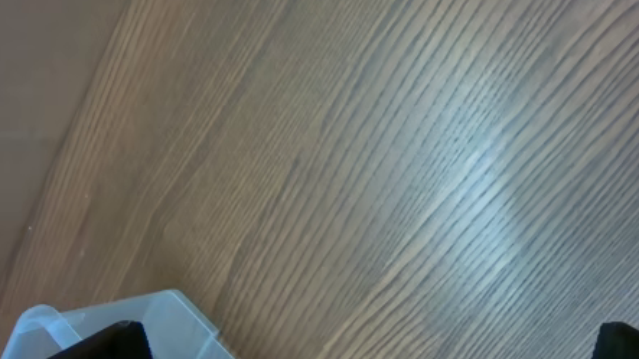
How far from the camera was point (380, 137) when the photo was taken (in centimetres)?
37.6

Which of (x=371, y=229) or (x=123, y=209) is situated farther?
(x=123, y=209)

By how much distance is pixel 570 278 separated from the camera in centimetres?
31.5

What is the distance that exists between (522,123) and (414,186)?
9.4 cm

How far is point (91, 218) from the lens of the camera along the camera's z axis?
54.0 centimetres

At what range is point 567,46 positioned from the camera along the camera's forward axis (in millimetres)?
307

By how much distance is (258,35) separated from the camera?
1.389ft

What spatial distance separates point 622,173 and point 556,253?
0.230 ft

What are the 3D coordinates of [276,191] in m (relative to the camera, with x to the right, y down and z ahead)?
(-0.038, 0.010, 0.425)

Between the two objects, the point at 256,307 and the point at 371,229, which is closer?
the point at 371,229

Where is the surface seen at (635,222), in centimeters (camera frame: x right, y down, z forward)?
(21.2, 2.9, 29.4)

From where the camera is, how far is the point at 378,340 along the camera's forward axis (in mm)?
387

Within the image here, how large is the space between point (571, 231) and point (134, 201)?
41.7 cm

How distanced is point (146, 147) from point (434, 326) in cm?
33.3

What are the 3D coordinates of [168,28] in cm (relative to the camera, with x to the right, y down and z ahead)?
(-14.7, -14.8, 47.2)

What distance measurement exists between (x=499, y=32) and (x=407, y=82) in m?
0.077

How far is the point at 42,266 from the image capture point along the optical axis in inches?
23.01

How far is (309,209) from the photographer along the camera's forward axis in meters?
0.410

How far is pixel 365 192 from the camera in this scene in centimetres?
38.4

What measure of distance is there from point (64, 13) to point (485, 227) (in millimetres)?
432

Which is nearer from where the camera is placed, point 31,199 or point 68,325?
point 68,325

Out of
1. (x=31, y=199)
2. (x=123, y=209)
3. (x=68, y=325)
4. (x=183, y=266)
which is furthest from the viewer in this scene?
(x=31, y=199)

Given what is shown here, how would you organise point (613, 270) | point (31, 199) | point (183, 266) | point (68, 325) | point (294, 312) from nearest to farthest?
point (613, 270), point (68, 325), point (294, 312), point (183, 266), point (31, 199)
